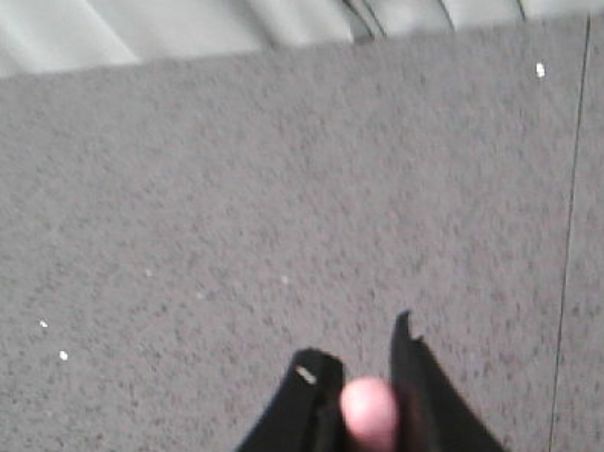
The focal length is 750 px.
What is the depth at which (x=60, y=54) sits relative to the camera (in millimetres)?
644

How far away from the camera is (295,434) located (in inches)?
3.43

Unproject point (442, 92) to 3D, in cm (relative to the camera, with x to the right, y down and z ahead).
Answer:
(8.9, -8.5, 47.1)

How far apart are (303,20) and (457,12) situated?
4.39 inches

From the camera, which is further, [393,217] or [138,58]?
[138,58]

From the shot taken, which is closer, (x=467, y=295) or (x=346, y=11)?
(x=467, y=295)

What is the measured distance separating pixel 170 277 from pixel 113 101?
200mm

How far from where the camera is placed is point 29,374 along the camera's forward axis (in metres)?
0.46

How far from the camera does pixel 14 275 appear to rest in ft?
1.72

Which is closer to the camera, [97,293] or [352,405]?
[352,405]

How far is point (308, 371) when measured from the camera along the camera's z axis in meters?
0.10

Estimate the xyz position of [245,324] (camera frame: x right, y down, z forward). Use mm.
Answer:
(-31, 55, 423)

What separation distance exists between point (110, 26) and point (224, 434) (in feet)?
1.15

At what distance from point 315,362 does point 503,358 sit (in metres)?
0.27

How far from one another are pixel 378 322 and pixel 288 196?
0.383ft

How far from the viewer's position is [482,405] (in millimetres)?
342

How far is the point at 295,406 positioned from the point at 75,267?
436 millimetres

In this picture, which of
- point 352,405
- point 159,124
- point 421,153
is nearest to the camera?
point 352,405

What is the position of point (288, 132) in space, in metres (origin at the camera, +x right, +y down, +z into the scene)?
(-0.009, -0.063, 0.506)

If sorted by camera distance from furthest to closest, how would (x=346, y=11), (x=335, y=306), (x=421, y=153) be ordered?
(x=346, y=11), (x=421, y=153), (x=335, y=306)

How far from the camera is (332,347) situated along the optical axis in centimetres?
39.1

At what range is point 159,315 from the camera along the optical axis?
0.45m

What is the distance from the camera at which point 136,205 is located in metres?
0.52
